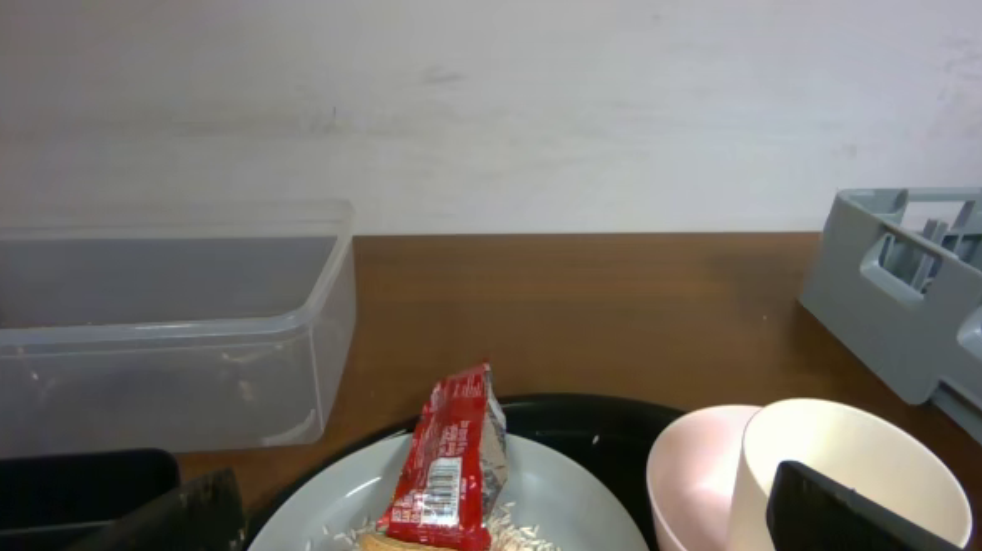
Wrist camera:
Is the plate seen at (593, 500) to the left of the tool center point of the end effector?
No
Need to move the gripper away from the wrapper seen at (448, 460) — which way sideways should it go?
right
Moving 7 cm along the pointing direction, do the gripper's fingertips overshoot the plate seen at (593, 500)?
No
